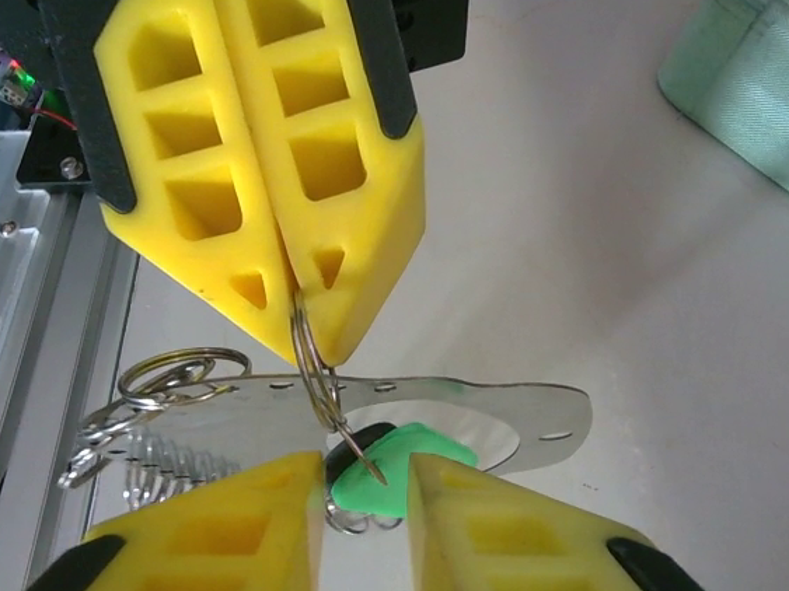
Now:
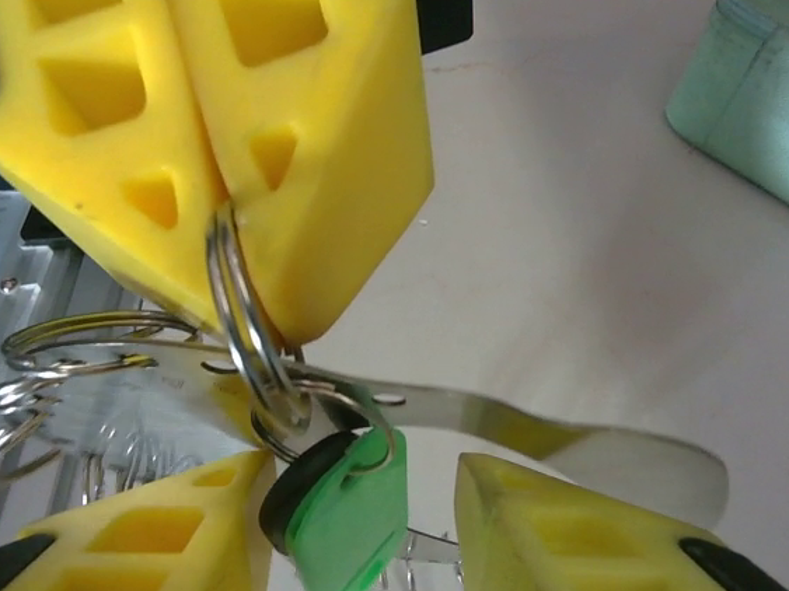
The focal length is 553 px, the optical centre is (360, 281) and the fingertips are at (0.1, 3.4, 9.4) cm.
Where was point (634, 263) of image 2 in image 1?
[613, 226]
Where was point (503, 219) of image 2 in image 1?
[493, 177]
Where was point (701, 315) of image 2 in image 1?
[671, 277]
